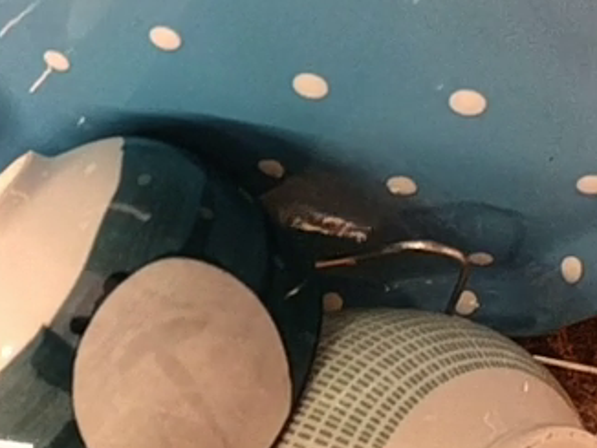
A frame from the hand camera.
Between the point at (361, 64) and the point at (546, 322), what's closest to the camera?
Answer: The point at (361, 64).
From where this photo was taken, how far away is the point at (26, 35)?
Answer: 132 millimeters.
depth from camera for the point at (499, 225)
Answer: 156 millimeters.
Estimate how far from the lens the point at (143, 388) is.
Answer: 97 millimeters.
What is the distance between the camera and the point at (422, 330)?
Answer: 132 millimeters.
